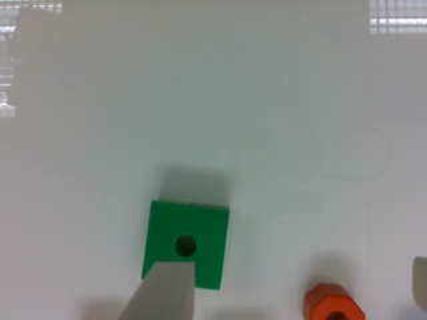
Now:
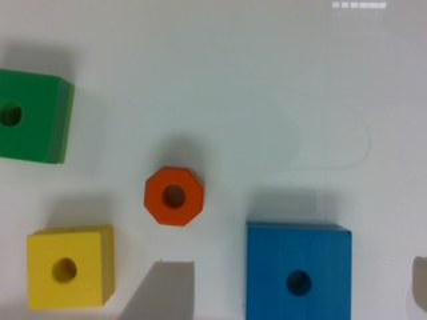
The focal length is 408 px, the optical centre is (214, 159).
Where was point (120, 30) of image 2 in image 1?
[269, 157]
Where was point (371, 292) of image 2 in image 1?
out of view
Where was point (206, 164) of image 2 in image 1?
[353, 280]
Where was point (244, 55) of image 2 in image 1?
[386, 178]
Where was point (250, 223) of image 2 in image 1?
out of view
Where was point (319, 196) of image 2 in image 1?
out of view
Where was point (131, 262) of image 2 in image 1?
out of view
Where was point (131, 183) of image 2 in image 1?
[284, 298]
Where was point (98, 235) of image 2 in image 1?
out of view
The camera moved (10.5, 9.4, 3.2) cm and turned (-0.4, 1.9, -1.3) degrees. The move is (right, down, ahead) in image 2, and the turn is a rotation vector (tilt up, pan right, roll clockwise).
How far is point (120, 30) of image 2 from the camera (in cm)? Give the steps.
Match in image 1: (269, 157)
Lens distortion: small
Corrected for the turn = (269, 157) rotated by (0.4, -1.9, 1.3) degrees = (255, 155)
Shift in x = 255 - 120 = 135 px
Pixels from centre = 255 - 214 = 41 px
Depth = (focal length * move right - pixels from centre * move ahead) / shift = (408 * 10.5 - 41 * 3.2) / 135 = (4284 - 131.2) / 135 = 4152.8 / 135 = 30.8 cm
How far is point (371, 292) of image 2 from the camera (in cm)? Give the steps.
Match in image 1: out of view, so can't triangulate
Estimated depth ≈ 29.8 cm
